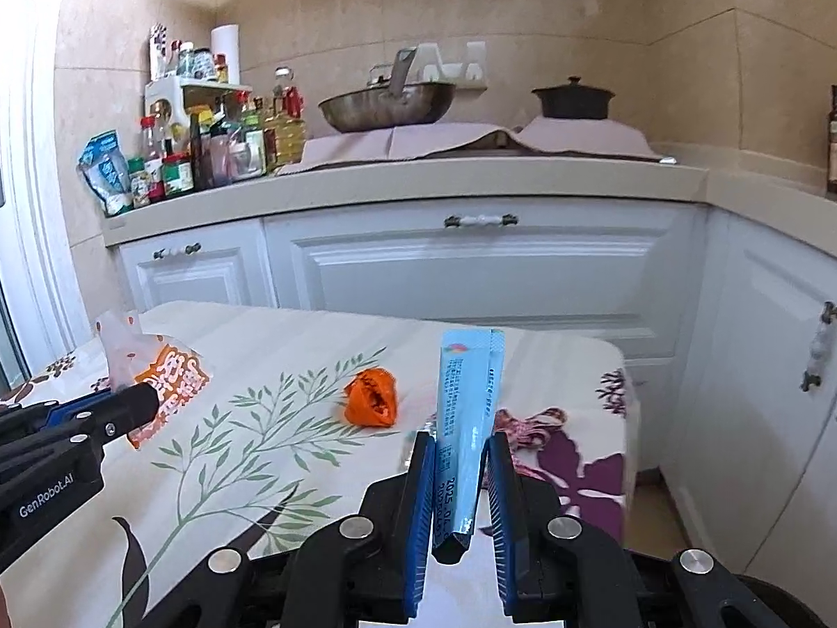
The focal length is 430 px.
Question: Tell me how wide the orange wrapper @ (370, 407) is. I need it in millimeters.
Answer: 38 mm

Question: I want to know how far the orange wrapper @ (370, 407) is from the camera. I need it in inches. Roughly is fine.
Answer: 12 in

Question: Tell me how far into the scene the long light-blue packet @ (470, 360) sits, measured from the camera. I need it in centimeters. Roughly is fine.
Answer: 14 cm

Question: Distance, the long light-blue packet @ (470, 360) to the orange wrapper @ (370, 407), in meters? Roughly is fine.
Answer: 0.19 m

